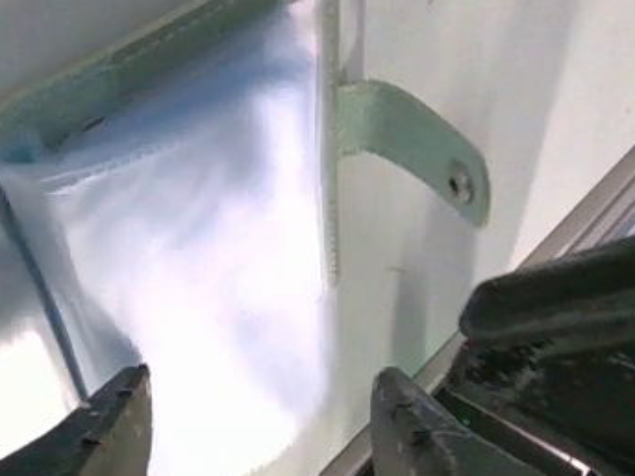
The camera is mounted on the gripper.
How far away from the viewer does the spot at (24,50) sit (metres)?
0.122 m
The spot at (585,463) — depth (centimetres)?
14.3 cm
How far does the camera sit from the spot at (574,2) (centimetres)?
29.3 cm
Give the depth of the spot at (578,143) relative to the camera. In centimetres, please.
37.4 cm
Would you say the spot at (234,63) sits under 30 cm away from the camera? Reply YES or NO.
YES
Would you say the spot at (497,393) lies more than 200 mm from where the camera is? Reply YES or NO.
NO
